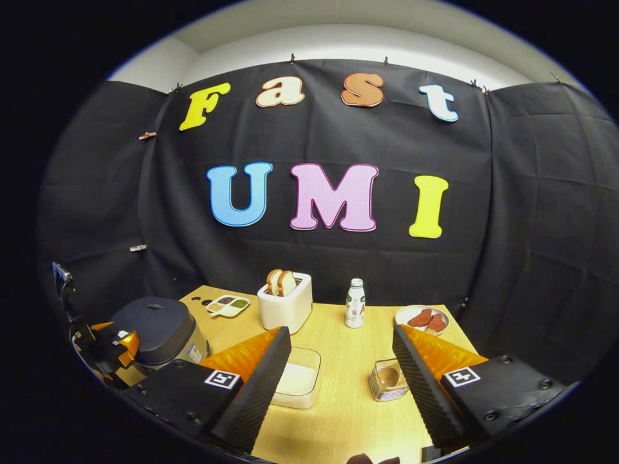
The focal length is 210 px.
| closer: pixel <289, 372> or pixel <301, 330> | pixel <289, 372> |
| closer: pixel <415, 268> or pixel <229, 365> | pixel <229, 365> |
| pixel <363, 227> depth | 86.0 cm |
| sensor-to-pixel <452, 261> distance | 81.3 cm |
| direct distance pixel <452, 261>–pixel <415, 268> | 20.1 cm |
| pixel <363, 227> / pixel <423, 136> distance | 57.1 cm |
| true distance pixel <301, 330> to pixel <229, 365> | 63.3 cm |
